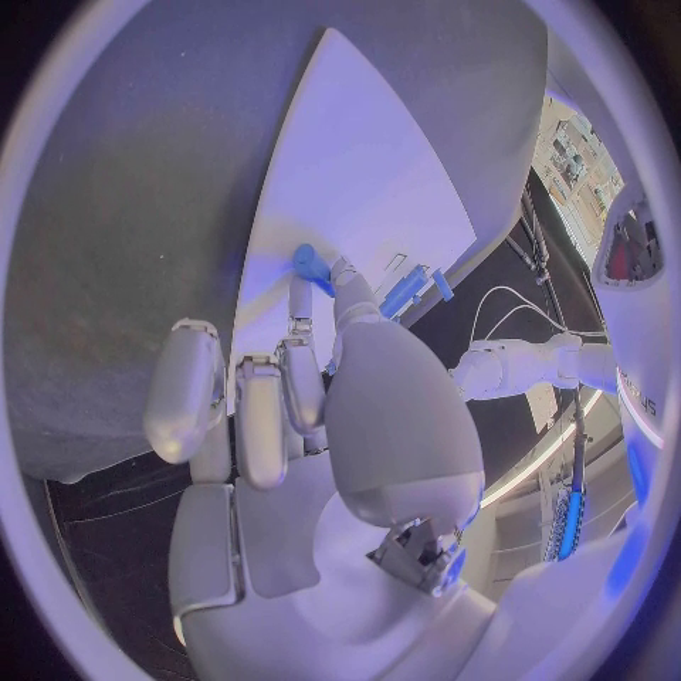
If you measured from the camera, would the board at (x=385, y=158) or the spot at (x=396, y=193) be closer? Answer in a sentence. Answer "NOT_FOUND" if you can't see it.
For the board at (x=385, y=158) versus the spot at (x=396, y=193), closer to the camera is the board at (x=385, y=158).

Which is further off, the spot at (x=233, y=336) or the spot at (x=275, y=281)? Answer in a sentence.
Between the spot at (x=233, y=336) and the spot at (x=275, y=281), the object deeper in the scene is the spot at (x=233, y=336).

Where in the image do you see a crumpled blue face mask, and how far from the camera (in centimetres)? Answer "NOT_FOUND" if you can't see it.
NOT_FOUND

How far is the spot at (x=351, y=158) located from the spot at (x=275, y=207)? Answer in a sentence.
A straight line from the spot at (x=351, y=158) to the spot at (x=275, y=207) would be 4.1 centimetres long.

